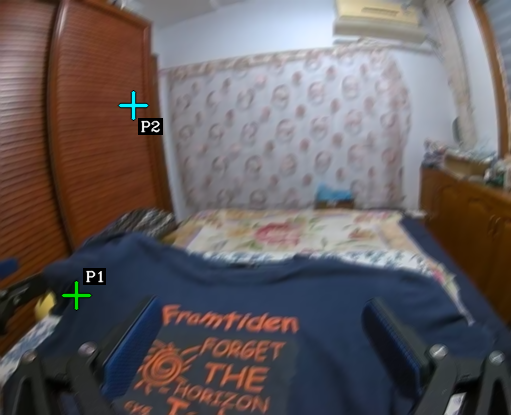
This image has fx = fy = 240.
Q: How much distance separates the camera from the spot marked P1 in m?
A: Roughly 0.29 meters.
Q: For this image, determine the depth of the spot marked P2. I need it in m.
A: 1.16 meters from the camera.
